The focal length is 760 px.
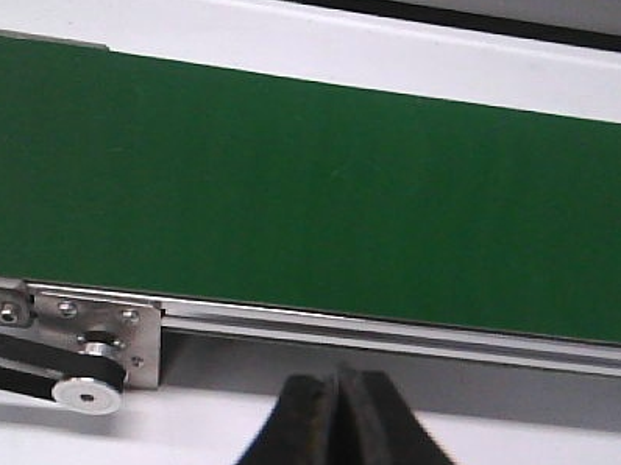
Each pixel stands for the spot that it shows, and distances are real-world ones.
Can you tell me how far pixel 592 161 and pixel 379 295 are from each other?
0.503ft

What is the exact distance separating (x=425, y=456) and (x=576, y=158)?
0.342 meters

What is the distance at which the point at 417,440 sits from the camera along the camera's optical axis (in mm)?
91

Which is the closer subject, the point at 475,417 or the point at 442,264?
the point at 442,264

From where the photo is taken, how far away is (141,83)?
15.48 inches

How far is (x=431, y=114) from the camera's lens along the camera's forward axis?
16.03 inches

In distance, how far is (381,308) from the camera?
0.320 metres

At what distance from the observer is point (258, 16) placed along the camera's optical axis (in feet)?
1.854

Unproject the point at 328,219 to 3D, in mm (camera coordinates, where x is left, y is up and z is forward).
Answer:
(-8, 6, 349)

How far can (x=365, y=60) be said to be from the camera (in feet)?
1.798

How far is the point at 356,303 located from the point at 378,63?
276mm

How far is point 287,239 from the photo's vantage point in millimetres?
338

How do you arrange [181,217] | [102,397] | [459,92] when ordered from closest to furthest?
[102,397], [181,217], [459,92]

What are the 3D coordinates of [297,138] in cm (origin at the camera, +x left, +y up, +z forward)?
(0.7, 4.7, 38.2)

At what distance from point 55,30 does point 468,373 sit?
0.350 m

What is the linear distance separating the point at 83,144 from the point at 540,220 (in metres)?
0.219

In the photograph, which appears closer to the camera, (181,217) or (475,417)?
(181,217)

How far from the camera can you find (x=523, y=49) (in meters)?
0.585

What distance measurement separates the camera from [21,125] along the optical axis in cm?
36.3

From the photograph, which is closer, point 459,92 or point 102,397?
point 102,397

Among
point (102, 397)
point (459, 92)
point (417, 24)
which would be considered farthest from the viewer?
point (417, 24)

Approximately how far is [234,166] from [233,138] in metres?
0.019

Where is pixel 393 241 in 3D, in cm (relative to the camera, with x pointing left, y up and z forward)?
(-3.8, -0.4, 34.5)
